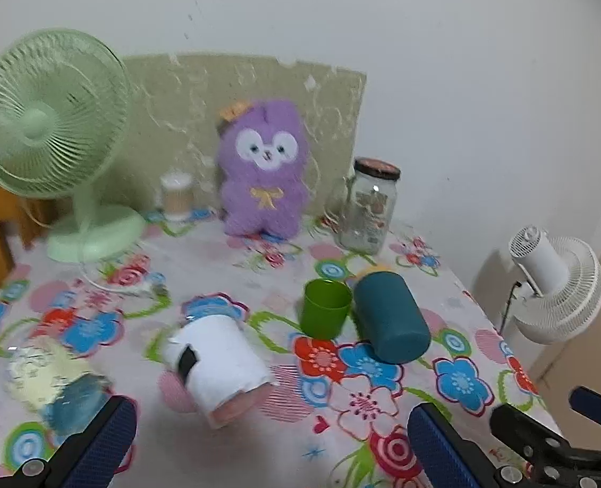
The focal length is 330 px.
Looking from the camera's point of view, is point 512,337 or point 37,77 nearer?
point 37,77

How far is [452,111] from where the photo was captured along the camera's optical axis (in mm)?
580

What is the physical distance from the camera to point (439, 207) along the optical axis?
68.5 cm

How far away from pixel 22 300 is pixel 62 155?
0.195 meters

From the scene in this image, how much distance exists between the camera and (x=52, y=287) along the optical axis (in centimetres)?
33.6

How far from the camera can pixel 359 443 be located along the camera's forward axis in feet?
0.763

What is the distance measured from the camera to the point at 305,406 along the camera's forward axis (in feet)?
0.849

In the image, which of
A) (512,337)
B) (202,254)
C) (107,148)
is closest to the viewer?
(107,148)

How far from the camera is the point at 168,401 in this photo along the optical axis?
0.238 meters

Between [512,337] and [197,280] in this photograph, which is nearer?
[197,280]

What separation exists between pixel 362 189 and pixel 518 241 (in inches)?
17.68

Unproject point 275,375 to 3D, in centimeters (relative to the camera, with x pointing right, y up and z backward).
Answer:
(-2.2, -12.1, -28.6)

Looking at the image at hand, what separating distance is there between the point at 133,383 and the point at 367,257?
1.261 ft

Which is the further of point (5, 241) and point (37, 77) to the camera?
point (5, 241)

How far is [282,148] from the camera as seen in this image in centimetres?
48.7

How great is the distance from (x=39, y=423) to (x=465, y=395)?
1.386ft

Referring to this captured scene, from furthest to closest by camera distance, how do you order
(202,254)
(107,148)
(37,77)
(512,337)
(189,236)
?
(512,337) → (189,236) → (202,254) → (107,148) → (37,77)

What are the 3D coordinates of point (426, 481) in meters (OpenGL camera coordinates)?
(0.112, -0.189, -0.202)

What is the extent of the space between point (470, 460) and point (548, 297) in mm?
766

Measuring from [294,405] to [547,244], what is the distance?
2.165 feet

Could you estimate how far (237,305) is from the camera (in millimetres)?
366

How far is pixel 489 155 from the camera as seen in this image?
64.0 centimetres

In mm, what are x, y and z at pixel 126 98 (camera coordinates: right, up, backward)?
(-192, 180, -315)
